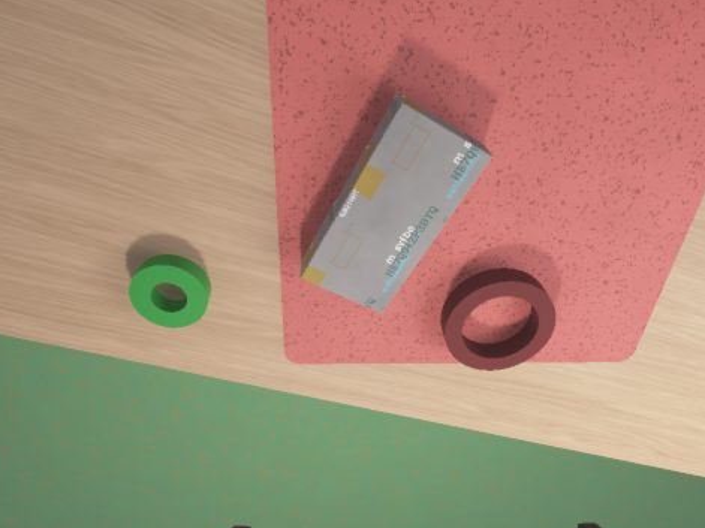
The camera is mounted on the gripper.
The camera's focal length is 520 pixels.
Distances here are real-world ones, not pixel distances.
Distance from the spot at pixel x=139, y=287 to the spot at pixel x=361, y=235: 20.3cm
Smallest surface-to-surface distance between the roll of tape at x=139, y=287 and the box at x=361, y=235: 8.7cm
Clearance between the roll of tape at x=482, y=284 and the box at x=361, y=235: 6.1cm
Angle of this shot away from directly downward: 30°
